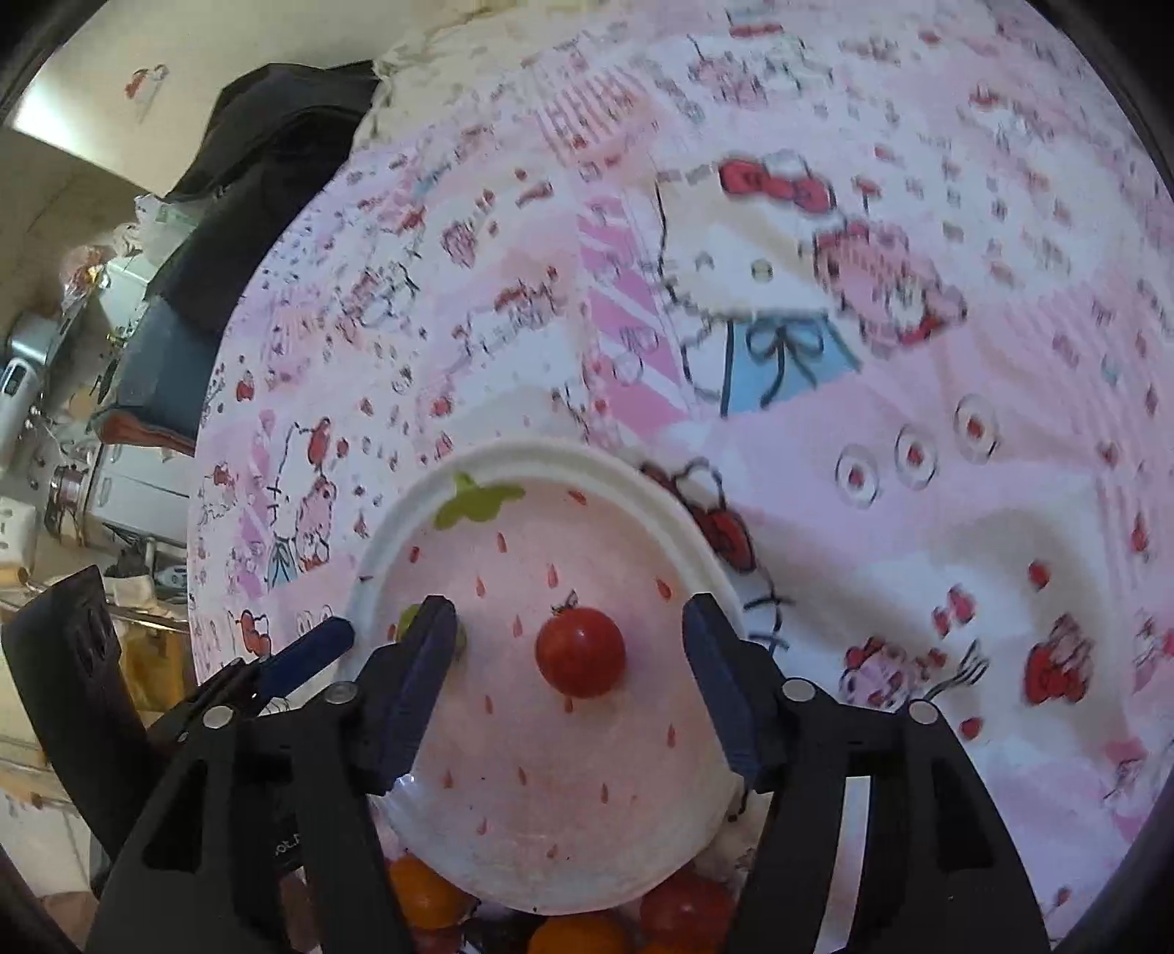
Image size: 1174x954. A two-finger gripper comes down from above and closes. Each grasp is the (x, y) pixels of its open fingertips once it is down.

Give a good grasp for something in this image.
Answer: [[585, 580], [605, 722]]

